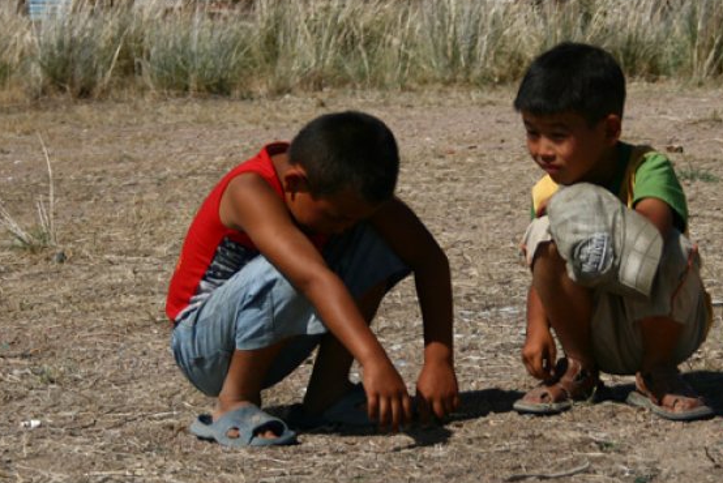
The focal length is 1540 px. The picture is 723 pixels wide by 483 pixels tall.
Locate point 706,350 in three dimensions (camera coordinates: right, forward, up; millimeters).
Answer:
(997, 4394, -316)

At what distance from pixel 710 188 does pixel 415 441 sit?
385 centimetres

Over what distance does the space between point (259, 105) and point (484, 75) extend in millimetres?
1982

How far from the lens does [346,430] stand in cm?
380

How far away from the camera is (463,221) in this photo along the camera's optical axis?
21.4 feet

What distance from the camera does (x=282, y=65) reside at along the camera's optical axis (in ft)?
41.4

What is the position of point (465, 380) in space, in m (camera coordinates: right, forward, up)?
(0.28, 4.22, -0.38)

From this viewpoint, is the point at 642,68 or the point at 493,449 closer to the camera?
the point at 493,449

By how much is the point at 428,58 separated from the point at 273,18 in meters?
1.47

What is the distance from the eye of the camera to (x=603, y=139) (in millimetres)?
3599

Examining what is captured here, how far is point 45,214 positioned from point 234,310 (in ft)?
10.1

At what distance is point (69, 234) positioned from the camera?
6.49m

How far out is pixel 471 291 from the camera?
5239 millimetres

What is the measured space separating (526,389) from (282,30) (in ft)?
30.3

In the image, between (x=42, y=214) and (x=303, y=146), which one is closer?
(x=303, y=146)

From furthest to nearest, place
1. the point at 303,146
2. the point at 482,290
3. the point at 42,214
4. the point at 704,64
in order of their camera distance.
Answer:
1. the point at 704,64
2. the point at 42,214
3. the point at 482,290
4. the point at 303,146

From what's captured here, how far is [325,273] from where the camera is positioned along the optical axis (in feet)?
11.3

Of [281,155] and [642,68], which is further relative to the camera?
[642,68]

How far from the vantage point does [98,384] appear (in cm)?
427

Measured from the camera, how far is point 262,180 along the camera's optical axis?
3.61m

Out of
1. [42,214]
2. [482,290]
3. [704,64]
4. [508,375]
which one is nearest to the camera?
[508,375]

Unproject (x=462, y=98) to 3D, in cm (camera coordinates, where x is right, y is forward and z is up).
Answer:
(76, 1144, 107)

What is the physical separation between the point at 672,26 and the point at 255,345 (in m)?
9.76
